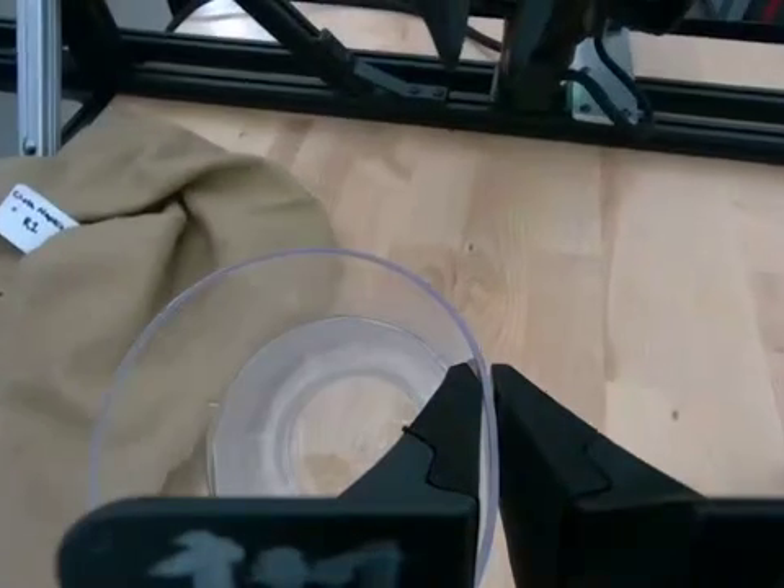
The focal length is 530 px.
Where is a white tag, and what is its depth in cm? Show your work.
Position in the image: (26, 219)
Opposite edges: (15, 244), (48, 202)
Span in the image = sqrt((48 - 15)^2 + (244 - 202)^2) = 53 px
Actual span ≈ 3.4 cm
Depth = focal length * actual span / span in the image = 530 * 3.4 / 53 = 34.0 cm
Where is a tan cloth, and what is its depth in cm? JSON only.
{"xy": [33, 319], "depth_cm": 28.8}
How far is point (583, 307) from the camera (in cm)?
32.5
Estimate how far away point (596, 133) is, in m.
0.41
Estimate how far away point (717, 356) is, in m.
0.30
